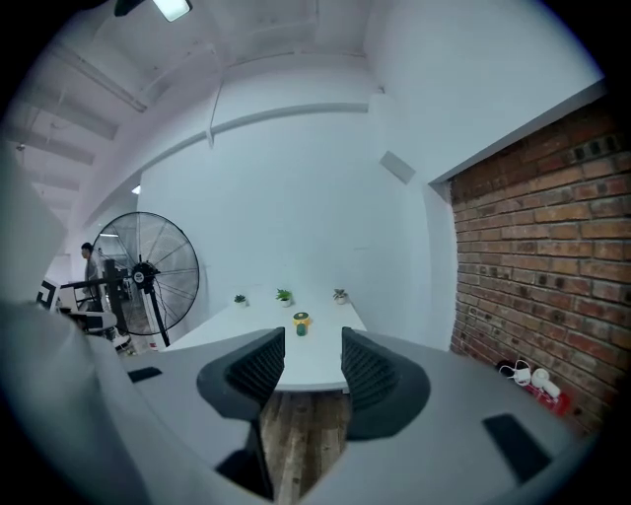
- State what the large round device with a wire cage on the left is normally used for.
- It is used to blow air around and cool a space.
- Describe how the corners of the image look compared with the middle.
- Dark, nearly black
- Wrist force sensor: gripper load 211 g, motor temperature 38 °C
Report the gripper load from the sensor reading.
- 211 g
- Does the camera see the spot at <302, 323> from a shorter distance than pixel <418, 330>? Answer in JSON.
- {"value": true}
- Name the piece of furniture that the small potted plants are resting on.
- Table
